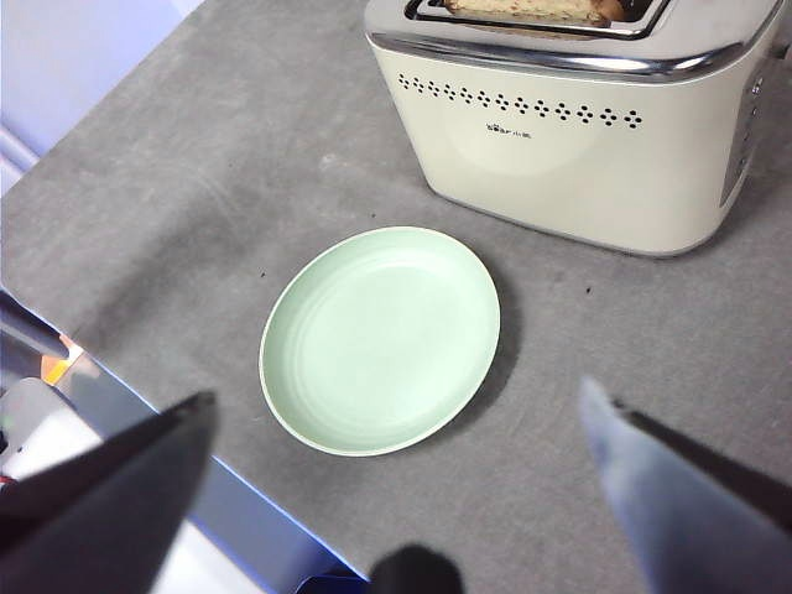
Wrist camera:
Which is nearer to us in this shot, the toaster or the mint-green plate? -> the toaster
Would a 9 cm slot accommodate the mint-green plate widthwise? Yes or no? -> no
